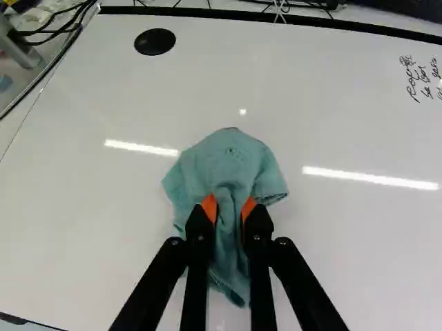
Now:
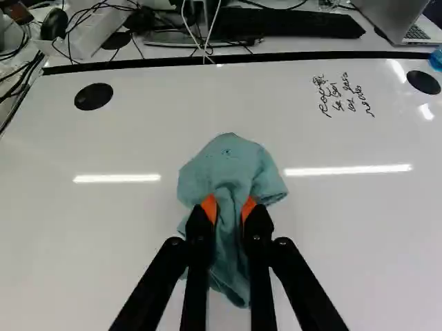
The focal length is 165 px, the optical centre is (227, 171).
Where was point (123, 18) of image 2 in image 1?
out of view
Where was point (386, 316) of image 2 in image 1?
out of view
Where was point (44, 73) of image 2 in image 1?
[101, 12]
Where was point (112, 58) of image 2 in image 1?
[177, 4]
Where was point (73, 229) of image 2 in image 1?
[132, 174]
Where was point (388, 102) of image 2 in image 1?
out of view
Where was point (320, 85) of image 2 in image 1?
[407, 66]
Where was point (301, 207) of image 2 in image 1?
[383, 194]
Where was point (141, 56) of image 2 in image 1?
[208, 6]
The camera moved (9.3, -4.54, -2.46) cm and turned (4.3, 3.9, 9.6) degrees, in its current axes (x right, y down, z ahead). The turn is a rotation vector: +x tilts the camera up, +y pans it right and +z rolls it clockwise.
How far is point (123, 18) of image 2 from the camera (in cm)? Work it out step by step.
In image 1: out of view, so can't triangulate
Depth by eye: about 48.3 cm
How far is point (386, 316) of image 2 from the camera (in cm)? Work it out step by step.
In image 1: out of view, so can't triangulate
Depth by eye: about 21.3 cm
